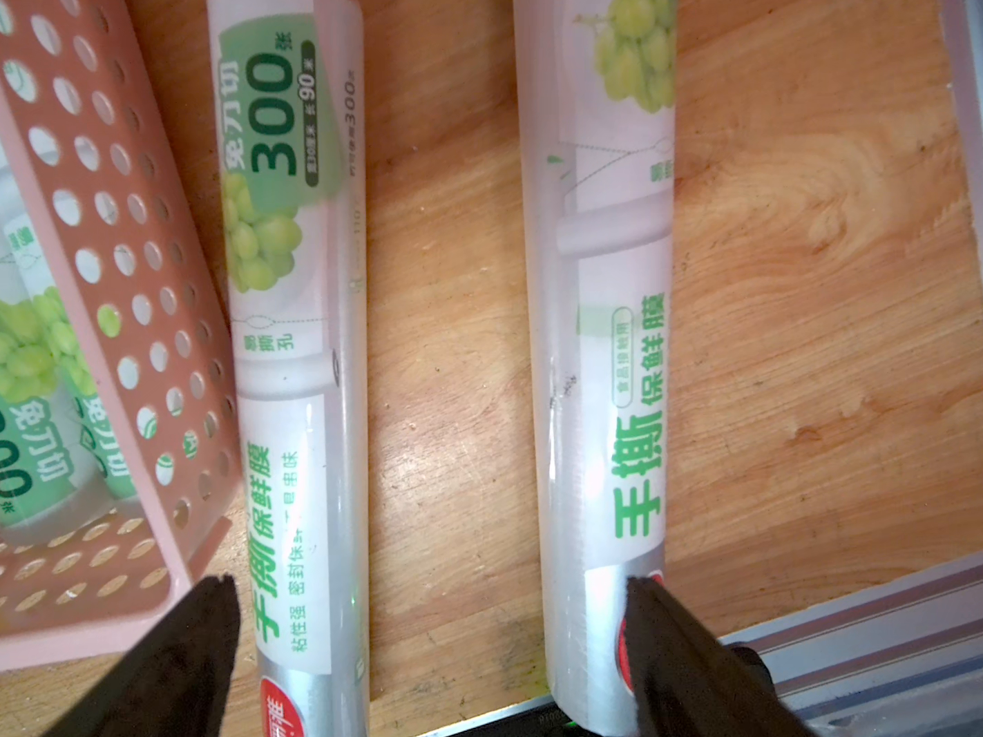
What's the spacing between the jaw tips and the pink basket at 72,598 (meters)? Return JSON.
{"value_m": 0.136}
